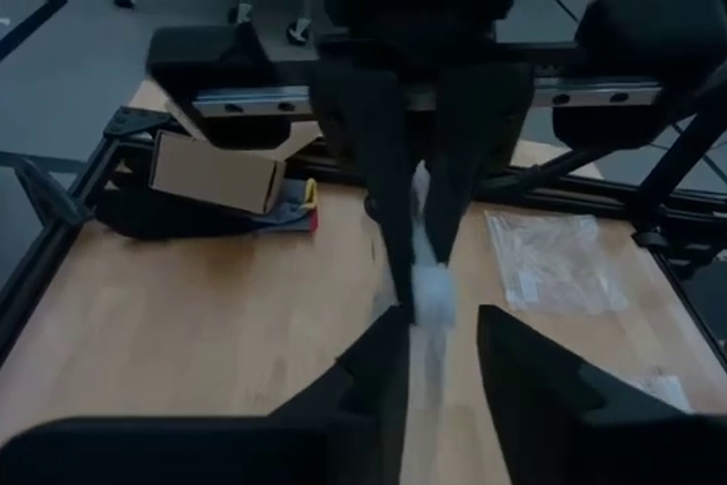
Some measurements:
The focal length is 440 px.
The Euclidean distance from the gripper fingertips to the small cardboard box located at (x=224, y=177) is 345 millimeters.
